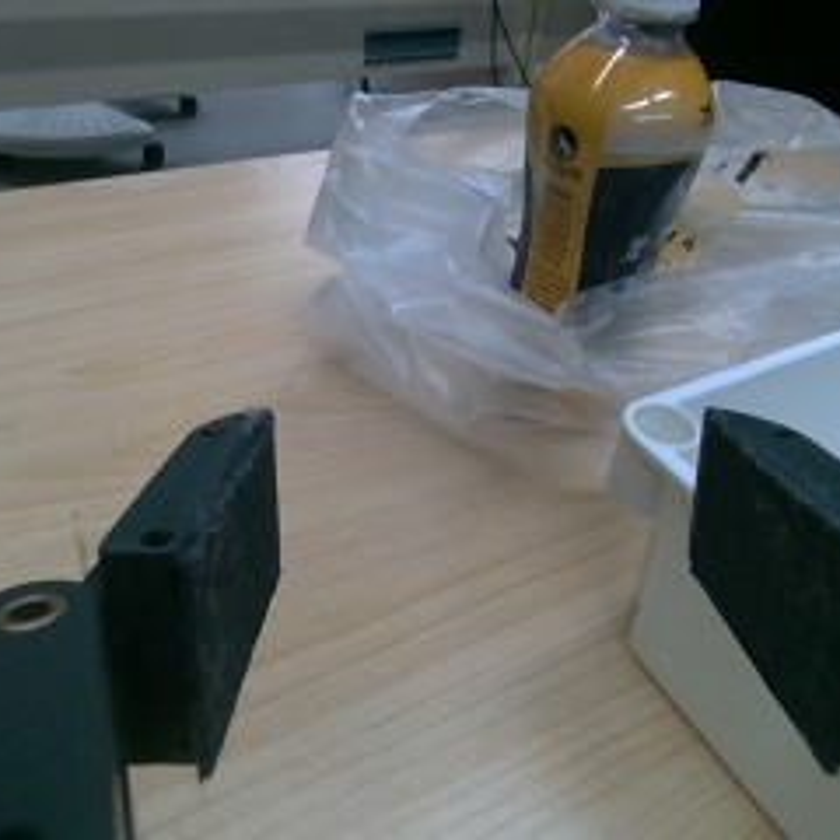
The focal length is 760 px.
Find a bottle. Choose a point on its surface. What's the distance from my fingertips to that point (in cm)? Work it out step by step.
Where the fingertips would meet: pixel (471, 470), depth ≈ 11.4 cm
Bottle: pixel (621, 120), depth ≈ 22.5 cm
Ahead = object depth - fingertip depth = 22.5 - 11.4 = 11.1 cm
Right of the fingertips ≈ 5.4 cm
Down from the fingertips ≈ -9.6 cm
Total distance = sqrt(ahead^2 + right^2 + down^2) = sqrt(11.1^2 + 5.4^2 + (-9.6)^2) = 15.6 cm
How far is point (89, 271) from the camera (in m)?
0.37
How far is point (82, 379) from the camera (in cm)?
31.0
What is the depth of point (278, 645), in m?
0.23
